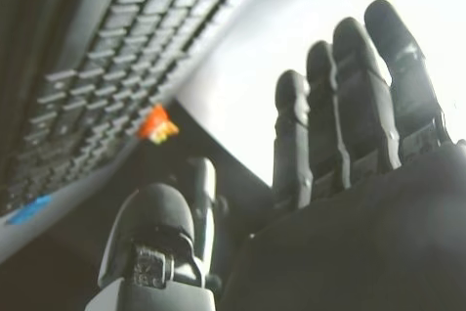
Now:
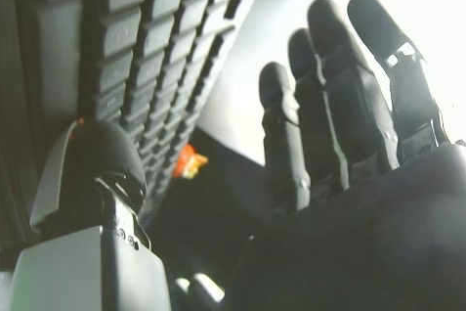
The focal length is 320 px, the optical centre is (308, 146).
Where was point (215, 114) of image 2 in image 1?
[196, 88]
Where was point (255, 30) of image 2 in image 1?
[257, 19]
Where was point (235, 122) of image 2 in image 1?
[214, 102]
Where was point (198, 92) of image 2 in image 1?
[197, 33]
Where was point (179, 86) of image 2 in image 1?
[185, 14]
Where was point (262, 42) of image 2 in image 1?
[260, 32]
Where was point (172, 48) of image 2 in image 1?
out of view
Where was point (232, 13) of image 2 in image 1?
out of view
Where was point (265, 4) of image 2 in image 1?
out of view
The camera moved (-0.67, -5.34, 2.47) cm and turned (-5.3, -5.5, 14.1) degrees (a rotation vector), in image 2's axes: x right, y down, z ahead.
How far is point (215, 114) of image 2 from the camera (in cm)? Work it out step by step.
In image 1: (196, 88)
Lens distortion: small
Corrected for the turn = (196, 88) rotated by (5.3, 5.5, -14.1) degrees = (214, 85)
Parallax in y = 85 - 114 = -29 px
Pixels from centre = 85 - 146 = -61 px
Depth = (focal length * move down - pixels from centre * move ahead) / parallax = (320 * (-5.34) - (-61) * 2.47) / (-29) = (-1708.8 - (-150.67)) / (-29) = -1558.13 / (-29) = 53.7 cm
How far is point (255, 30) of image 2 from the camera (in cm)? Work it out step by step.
In image 1: (257, 19)
Lens distortion: small
Corrected for the turn = (257, 19) rotated by (5.3, 5.5, -14.1) degrees = (253, -1)
Parallax in y = -1 - 30 = -31 px
Pixels from centre = -1 - 146 = -147 px
Depth = (focal length * move down - pixels from centre * move ahead) / parallax = (320 * (-5.34) - (-147) * 2.47) / (-31) = (-1708.8 - (-363.09)) / (-31) = -1345.71 / (-31) = 43.4 cm
